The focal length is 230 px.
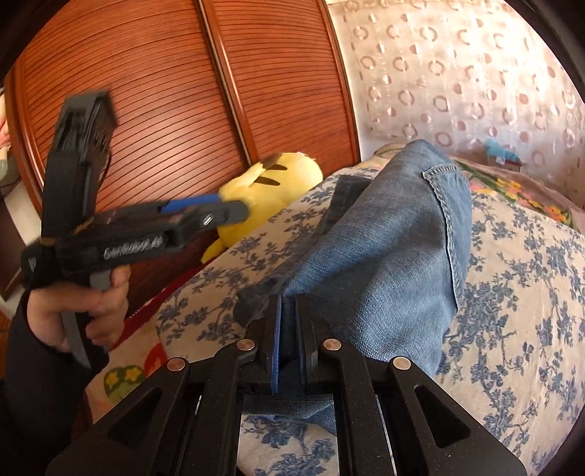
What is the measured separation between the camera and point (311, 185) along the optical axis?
0.685 meters

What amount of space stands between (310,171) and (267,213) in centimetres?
19.8

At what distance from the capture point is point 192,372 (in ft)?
0.214

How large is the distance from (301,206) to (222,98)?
1.908 ft

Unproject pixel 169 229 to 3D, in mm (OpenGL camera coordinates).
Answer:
(-60, 7, -105)

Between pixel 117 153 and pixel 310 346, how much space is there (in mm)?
713

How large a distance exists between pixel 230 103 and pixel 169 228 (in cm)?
73.2

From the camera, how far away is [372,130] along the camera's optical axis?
1.884m

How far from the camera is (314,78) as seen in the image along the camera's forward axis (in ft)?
2.751

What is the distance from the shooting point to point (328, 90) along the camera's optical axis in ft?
3.031

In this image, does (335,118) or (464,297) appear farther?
(335,118)

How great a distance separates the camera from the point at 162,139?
0.571 metres

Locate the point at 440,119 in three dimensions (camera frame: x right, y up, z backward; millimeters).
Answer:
(1274, 1022, -1329)

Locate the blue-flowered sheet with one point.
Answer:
(530, 293)

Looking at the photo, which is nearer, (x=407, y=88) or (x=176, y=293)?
(x=176, y=293)

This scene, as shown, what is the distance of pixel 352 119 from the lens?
1.104 metres

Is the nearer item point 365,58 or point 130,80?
point 130,80

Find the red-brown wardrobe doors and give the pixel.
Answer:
(165, 92)

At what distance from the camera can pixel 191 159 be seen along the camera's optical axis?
661mm
